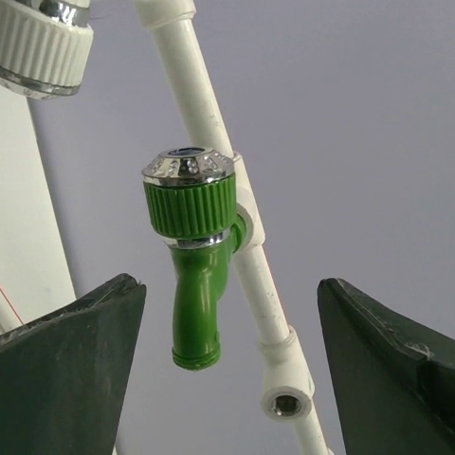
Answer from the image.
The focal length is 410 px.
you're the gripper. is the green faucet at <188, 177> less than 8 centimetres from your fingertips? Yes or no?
yes

